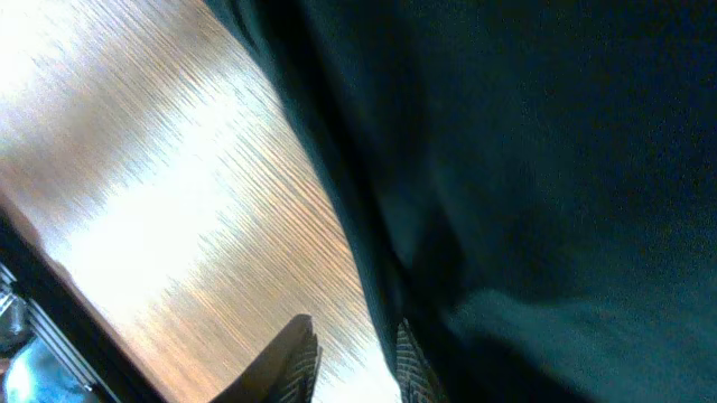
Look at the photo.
the spot at pixel (206, 92) ↔ the spot at pixel (587, 214) distance (cm): 13
the spot at pixel (509, 174) ↔ the spot at pixel (122, 83) distance (cm): 17
the spot at pixel (111, 191) ↔ the spot at pixel (567, 219) distance (cm): 22
